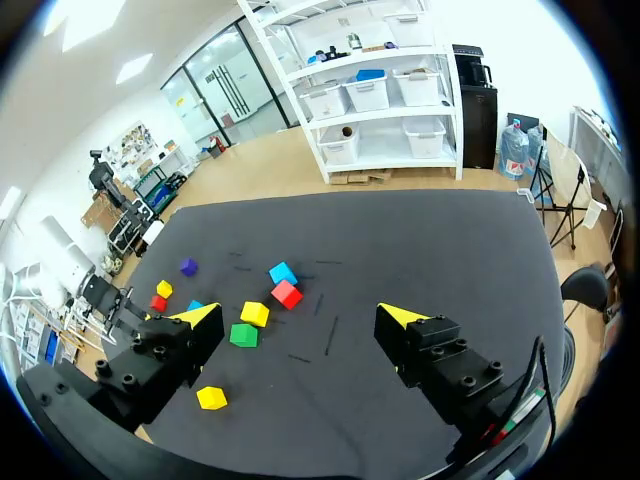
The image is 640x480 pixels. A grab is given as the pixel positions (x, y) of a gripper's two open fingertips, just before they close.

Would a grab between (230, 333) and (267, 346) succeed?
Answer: Yes

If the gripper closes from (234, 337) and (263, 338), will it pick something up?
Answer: Yes

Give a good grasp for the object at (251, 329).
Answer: [[235, 321], [258, 360]]

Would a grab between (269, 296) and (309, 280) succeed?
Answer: Yes

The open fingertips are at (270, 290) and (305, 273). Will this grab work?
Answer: Yes

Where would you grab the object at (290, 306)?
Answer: [[271, 296], [304, 280]]

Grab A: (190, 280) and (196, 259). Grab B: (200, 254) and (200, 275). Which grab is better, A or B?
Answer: A

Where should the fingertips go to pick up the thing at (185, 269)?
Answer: [[184, 279], [199, 260]]

